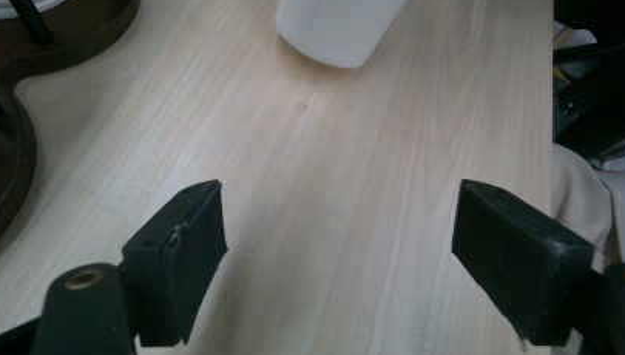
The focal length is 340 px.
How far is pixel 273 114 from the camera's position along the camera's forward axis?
0.546ft

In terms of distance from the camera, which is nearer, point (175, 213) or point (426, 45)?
point (175, 213)

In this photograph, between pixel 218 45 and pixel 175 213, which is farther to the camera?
pixel 218 45

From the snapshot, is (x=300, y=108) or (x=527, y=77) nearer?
(x=300, y=108)

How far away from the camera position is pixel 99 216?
0.418 ft

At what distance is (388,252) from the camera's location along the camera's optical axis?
0.501ft

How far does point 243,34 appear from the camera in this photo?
7.15 inches

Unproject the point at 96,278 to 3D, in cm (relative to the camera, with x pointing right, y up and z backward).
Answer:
(-3.9, -1.8, -6.0)

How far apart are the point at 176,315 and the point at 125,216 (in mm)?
79

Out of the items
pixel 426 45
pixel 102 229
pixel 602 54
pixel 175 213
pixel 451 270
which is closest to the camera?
pixel 175 213

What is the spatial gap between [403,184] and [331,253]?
0.054m

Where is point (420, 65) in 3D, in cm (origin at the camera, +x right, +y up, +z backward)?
(6.7, 6.9, -20.8)

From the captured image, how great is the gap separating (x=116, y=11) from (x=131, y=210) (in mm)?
96

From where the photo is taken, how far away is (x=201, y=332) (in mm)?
121

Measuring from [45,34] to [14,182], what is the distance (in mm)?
63

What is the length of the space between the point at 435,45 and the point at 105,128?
198 millimetres

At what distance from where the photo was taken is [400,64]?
0.670 ft

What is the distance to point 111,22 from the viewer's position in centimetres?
15.1

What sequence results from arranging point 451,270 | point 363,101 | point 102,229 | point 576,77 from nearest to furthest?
1. point 102,229
2. point 451,270
3. point 363,101
4. point 576,77

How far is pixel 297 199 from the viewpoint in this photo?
5.98 inches

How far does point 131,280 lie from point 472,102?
20.7 cm

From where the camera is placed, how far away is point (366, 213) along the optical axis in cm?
15.8

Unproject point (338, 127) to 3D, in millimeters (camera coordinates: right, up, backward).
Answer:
(14, 26, -174)
